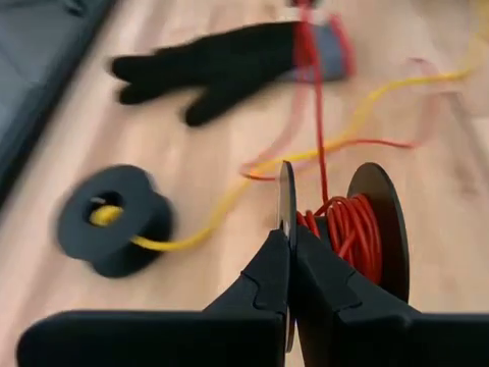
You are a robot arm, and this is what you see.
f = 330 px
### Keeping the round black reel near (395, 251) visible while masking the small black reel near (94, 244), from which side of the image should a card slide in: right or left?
left

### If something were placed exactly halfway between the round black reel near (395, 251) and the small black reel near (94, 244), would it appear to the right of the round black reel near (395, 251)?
no

